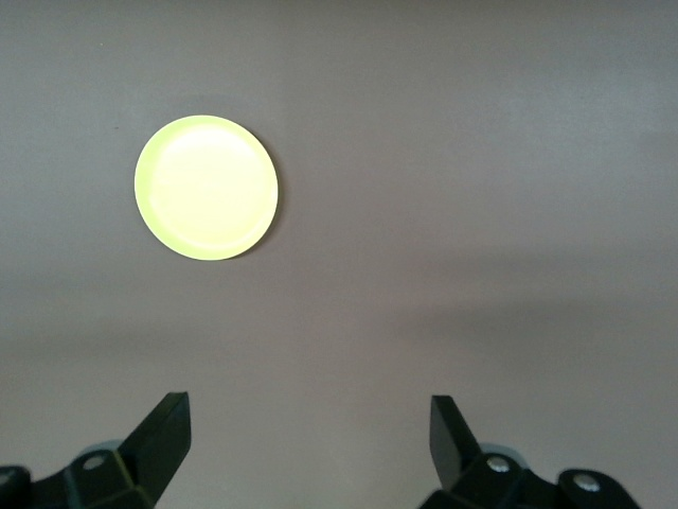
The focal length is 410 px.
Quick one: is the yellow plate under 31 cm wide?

Yes

